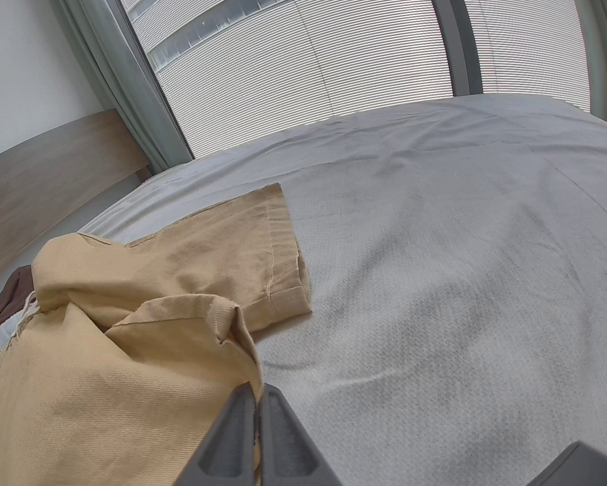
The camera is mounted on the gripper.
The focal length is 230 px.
the point at (309, 423) depth value	8.2 cm
further back: the point at (262, 173) or the point at (369, 393)	The point at (262, 173)
the point at (207, 246) observed depth	20.5 cm
farther item, the point at (242, 155) vs the point at (430, 430)	The point at (242, 155)
distance from camera to the point at (280, 105)	99.2 cm
